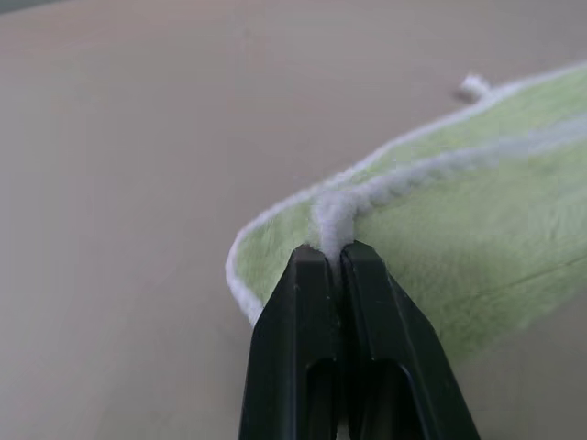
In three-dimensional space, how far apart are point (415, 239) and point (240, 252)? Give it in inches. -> 2.0 in
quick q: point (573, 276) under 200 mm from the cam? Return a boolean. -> true
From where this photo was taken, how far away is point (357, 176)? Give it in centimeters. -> 11.7 cm
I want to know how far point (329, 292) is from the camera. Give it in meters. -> 0.070 m
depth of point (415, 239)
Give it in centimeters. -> 10.2 cm
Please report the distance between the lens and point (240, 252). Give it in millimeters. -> 110 mm
